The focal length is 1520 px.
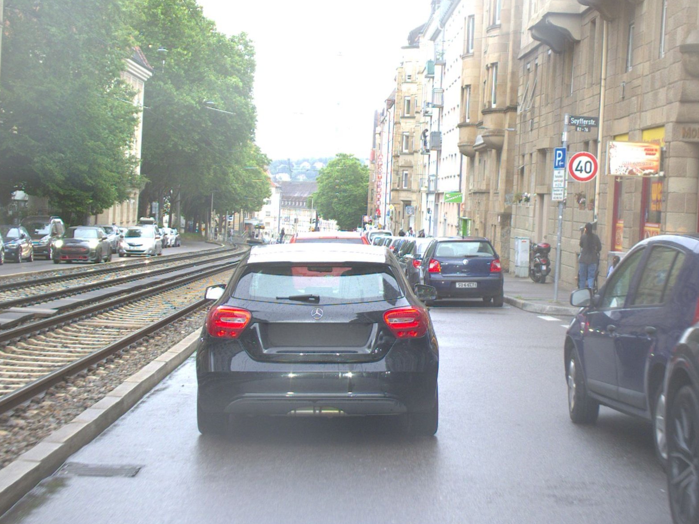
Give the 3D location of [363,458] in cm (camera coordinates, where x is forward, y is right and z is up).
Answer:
(1029, 10, -132)

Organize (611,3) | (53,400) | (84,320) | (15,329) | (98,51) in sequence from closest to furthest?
(53,400)
(15,329)
(84,320)
(611,3)
(98,51)

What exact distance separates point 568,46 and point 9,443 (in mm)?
37292

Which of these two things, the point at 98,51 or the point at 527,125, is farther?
the point at 98,51

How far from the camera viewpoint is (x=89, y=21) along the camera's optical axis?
75395 millimetres

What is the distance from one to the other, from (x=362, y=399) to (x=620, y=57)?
94.8 feet

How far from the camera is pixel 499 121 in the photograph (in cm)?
6182

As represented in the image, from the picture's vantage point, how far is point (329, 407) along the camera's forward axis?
1039cm

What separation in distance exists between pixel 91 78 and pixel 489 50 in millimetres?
18796

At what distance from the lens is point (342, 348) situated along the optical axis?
10432 mm

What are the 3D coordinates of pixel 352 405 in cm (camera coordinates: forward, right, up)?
(1034, 2, -97)

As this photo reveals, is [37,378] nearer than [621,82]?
Yes

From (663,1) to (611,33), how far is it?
6.50 m

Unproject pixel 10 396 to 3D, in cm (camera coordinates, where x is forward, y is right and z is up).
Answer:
(1364, -303, -119)

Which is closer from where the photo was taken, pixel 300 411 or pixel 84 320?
pixel 300 411

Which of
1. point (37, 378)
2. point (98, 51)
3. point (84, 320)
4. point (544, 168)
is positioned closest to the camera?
point (37, 378)

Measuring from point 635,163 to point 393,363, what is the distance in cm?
2072

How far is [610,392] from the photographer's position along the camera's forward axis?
1137 cm

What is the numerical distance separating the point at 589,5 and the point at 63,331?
2443cm

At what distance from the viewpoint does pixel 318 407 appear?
410 inches

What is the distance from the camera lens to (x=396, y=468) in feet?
32.5

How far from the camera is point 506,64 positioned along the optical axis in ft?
201

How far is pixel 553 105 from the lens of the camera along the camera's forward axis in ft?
164
